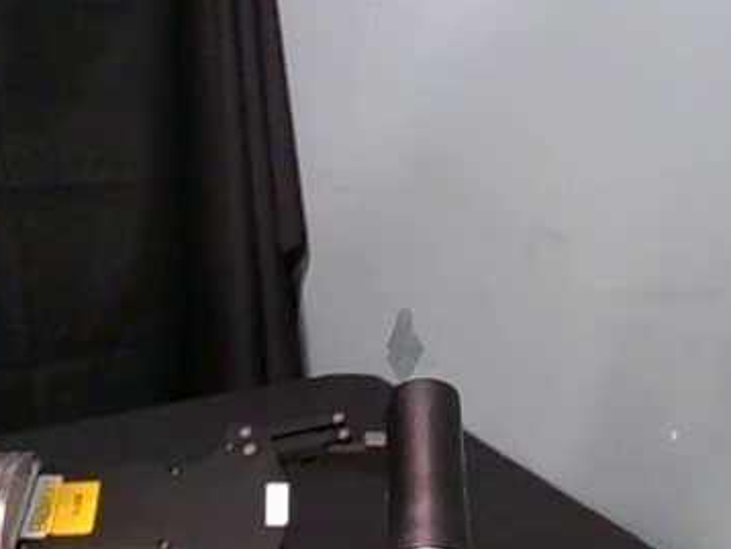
### Determine whether point x=229, y=107 is located at a distance greater than 60 centimetres from the camera. (yes/no)
yes

### what depth is point x=15, y=303 at
Report lengths in centimetres.
84.1 centimetres

### distance from camera to the black curtain seen at x=13, y=96 (centimetres)?
81.3 centimetres

### Camera distance of the marker seen at x=423, y=466 (centimetres)?
16.7 centimetres

### Who is nearer to the camera, point x=299, y=364 or point x=525, y=525?
point x=525, y=525

### Is point x=599, y=66 or point x=274, y=378 the nearer one?
point x=599, y=66

### What is the Euclidean distance between the black curtain seen at x=13, y=96 and the marker seen at x=423, y=466 (centimetres)?
76.8 centimetres

